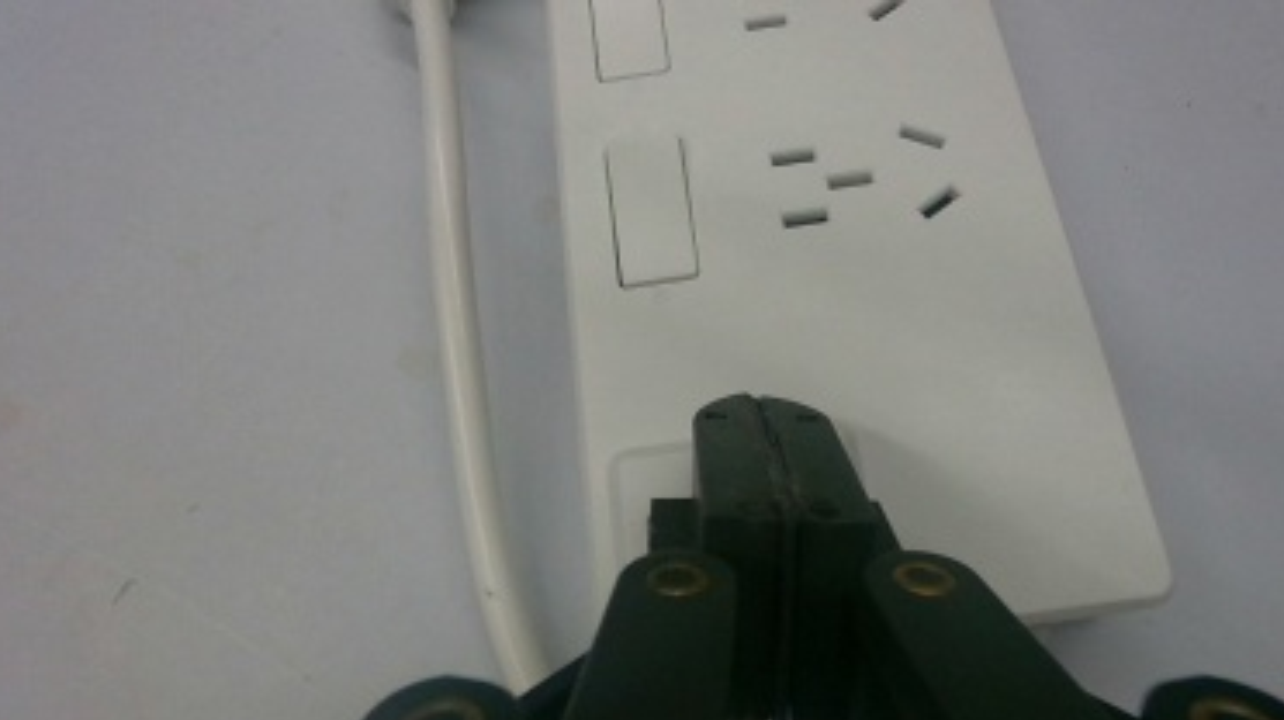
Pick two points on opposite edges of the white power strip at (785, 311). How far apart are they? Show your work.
True size ≈ 8.4 cm
Opposite edges: (575, 329), (1082, 288)
Size in the image = √((1082 − 575)² + (329 − 288)²) = 509 px
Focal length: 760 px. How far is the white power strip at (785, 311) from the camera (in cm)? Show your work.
Depth = focal length × true size / size in the image = 760 × 8.4 / 509 = 12.5 cm
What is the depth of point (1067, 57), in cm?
16.7
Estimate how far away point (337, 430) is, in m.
0.150
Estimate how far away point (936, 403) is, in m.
0.119
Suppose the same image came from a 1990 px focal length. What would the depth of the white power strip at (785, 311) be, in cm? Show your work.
Depth = focal length × true size / size in the image = 1990 × 8.4 / 509 = 32.8 cm
